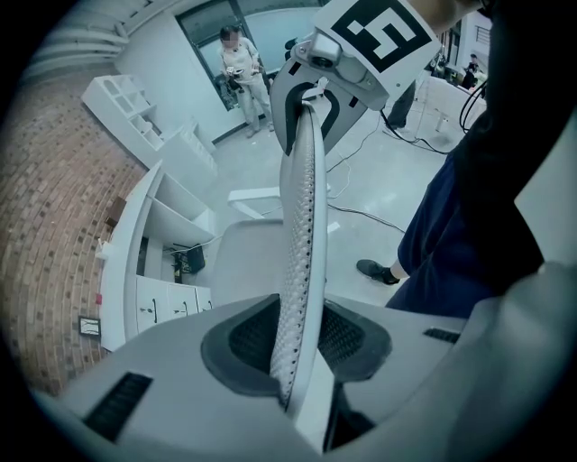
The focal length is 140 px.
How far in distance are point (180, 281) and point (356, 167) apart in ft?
6.414

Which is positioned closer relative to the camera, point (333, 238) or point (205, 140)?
point (333, 238)

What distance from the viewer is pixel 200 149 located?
4.561 ft

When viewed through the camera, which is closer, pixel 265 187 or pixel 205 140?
pixel 265 187

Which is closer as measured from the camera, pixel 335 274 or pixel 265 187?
pixel 335 274

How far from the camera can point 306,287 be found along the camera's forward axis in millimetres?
74

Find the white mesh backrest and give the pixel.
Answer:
(302, 226)

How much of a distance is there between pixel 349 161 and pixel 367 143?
0.378 meters

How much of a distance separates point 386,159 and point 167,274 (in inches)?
90.35

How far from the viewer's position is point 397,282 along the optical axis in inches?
24.40

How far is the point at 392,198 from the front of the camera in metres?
0.912

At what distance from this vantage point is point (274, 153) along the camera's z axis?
4.935 ft

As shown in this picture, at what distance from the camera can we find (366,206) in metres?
0.943

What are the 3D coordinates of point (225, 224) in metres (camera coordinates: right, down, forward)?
(-0.618, -0.042, 1.223)

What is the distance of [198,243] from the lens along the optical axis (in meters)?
1.156

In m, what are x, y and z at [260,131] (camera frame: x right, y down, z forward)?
(-0.492, -1.567, 1.887)

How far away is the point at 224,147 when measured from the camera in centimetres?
193.9

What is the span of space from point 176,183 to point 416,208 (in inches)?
75.77
